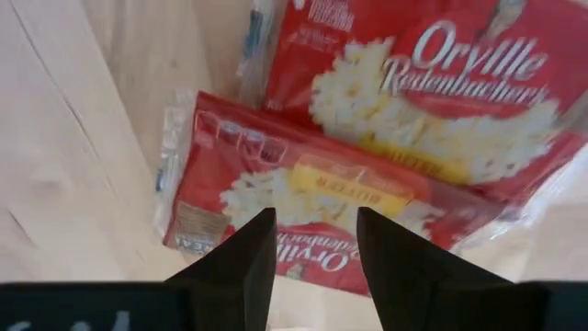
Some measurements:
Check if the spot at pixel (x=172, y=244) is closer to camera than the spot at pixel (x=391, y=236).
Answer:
No
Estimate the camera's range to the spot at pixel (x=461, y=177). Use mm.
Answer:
161
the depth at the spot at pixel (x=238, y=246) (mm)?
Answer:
73
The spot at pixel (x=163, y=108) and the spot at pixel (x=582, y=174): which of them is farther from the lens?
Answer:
spot at pixel (x=582, y=174)
